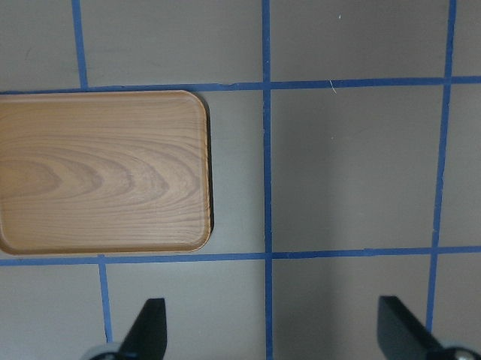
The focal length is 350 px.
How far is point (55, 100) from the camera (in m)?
0.463
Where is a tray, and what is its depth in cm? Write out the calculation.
Position in the image: (104, 170)
Endpoints: (103, 93), (106, 252)
Size in the image = √((106 − 103)² + (252 − 93)²) = 159 px
Real size ≈ 22.3 cm
Depth = focal length × real size ÷ size in the image = 350 × 22.3 ÷ 159 = 49.1 cm
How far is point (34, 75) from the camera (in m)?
0.459
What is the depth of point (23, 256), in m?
0.501
